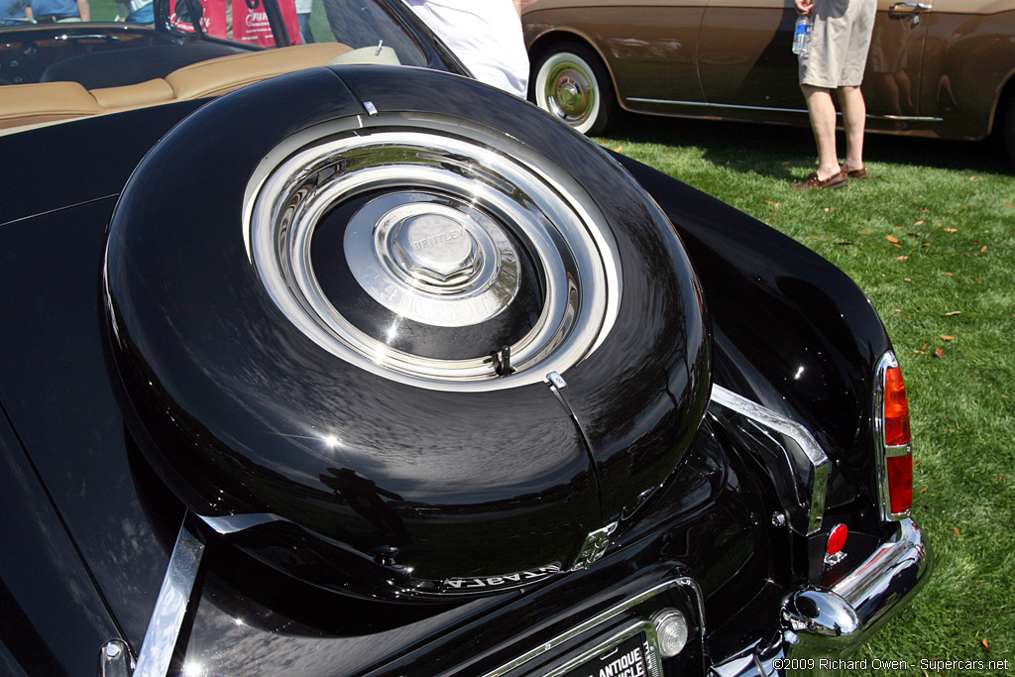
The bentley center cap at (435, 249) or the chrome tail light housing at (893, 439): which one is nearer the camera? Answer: bentley center cap
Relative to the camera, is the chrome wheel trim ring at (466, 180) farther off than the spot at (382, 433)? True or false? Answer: True
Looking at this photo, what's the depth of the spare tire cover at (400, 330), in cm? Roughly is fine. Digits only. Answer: 137
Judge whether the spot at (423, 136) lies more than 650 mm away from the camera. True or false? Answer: True
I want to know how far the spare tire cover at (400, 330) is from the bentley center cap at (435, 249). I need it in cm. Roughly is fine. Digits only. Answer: 11
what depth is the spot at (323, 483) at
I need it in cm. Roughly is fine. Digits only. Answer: 122
